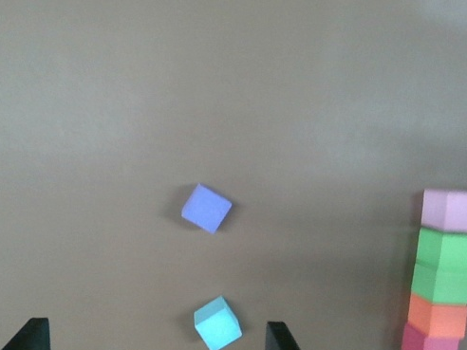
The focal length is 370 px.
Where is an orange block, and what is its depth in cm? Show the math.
Position in the image: (442, 321)
Edges: (433, 335), (440, 305)
Size in the image = √((440 - 433)² + (335 - 305)²) = 31 px
True size ≈ 5.5 cm
Distance = focal length × true size / size in the image = 370 × 5.5 / 31 = 65.6 cm
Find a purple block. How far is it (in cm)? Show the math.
Position in the image: (451, 211)
Edges: (450, 232), (452, 190)
Size in the image = √((452 - 450)² + (232 - 190)²) = 42 px
True size ≈ 7.0 cm
Distance = focal length × true size / size in the image = 370 × 7.0 / 42 = 61.7 cm
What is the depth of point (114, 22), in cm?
63.1
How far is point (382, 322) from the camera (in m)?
0.694
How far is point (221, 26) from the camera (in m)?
0.632
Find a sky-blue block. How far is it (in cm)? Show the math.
Position in the image: (217, 325)
Edges: (204, 305), (229, 343)
Size in the image = √((229 - 204)² + (343 - 305)²) = 45 px
True size ≈ 7.9 cm
Distance = focal length × true size / size in the image = 370 × 7.9 / 45 = 65.0 cm
